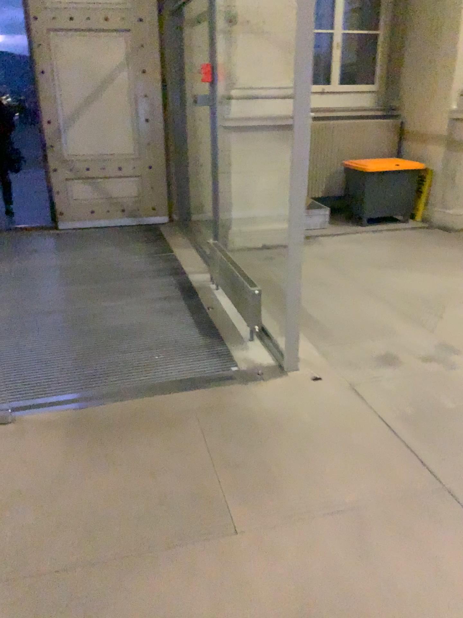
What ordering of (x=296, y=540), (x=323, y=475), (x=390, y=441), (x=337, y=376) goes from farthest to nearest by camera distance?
(x=337, y=376), (x=390, y=441), (x=323, y=475), (x=296, y=540)

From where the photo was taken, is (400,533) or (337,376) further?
(337,376)

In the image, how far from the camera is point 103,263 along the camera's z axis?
16.1 ft

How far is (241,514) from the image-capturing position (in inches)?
78.7

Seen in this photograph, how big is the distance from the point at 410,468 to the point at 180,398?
3.91 feet

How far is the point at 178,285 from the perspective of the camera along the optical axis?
4391 mm

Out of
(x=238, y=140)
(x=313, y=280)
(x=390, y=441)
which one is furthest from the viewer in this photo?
(x=238, y=140)

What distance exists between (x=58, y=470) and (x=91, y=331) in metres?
1.45

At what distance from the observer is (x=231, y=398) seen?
277 centimetres

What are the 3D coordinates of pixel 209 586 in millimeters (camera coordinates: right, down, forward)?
(-69, 942, 1706)

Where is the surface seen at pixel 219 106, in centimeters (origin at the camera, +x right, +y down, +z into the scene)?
(-9, -162, 426)

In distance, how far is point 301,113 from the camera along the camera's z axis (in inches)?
188

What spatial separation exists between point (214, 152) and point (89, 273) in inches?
61.4

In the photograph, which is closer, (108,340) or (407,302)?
(108,340)

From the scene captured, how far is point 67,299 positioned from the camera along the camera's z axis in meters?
4.10

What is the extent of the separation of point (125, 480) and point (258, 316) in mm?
1597

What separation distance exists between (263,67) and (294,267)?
8.06 feet

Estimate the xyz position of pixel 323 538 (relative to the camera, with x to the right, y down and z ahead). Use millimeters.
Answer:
(339, 864, 1885)

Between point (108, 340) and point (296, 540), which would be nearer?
point (296, 540)

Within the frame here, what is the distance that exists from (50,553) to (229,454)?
83cm

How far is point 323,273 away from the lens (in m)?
4.65

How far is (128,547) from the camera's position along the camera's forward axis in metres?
1.85

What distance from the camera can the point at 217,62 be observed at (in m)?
4.08
